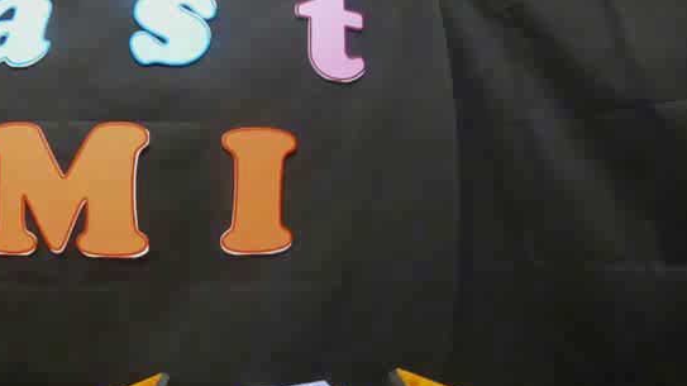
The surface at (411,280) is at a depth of one thousand twenty-five millimetres.
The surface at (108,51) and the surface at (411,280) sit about nine hundred fifty-one millimetres from each other.
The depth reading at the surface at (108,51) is seven hundred forty-five millimetres.
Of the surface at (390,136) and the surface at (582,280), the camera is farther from the surface at (390,136).
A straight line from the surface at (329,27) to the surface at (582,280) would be nine hundred thirty millimetres long.
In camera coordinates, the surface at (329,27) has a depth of nine hundred eighty-nine millimetres.
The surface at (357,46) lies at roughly one thousand nineteen millimetres from the camera.
